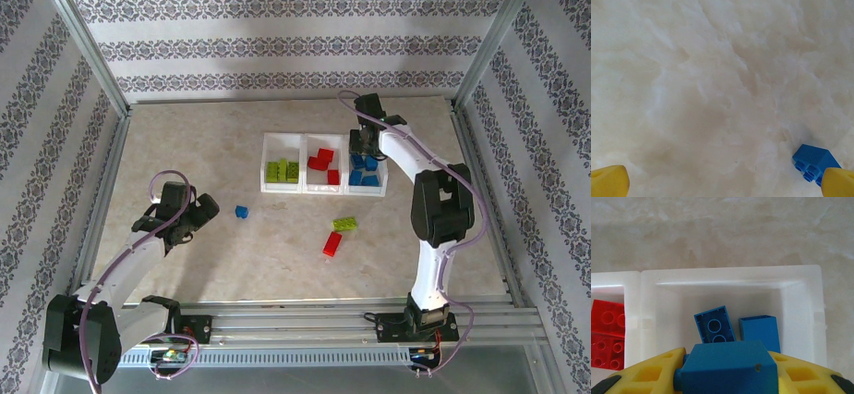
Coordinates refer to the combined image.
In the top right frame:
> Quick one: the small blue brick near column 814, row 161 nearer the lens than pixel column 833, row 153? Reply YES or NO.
YES
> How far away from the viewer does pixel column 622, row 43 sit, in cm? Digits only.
14.6
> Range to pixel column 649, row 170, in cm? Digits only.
14.7
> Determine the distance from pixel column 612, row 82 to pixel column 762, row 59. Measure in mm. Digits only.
129
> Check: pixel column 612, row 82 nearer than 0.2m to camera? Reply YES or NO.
YES
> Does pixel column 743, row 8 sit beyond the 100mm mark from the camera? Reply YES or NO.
YES
